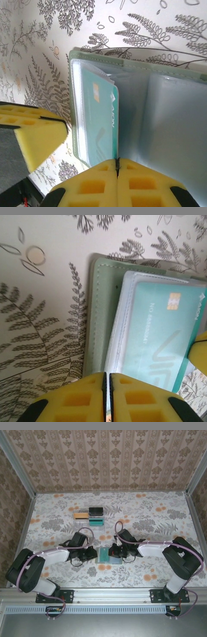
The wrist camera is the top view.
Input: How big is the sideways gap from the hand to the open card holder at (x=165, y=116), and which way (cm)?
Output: 2.6 cm to the right
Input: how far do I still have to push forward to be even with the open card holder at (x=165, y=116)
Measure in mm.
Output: approximately 9 mm
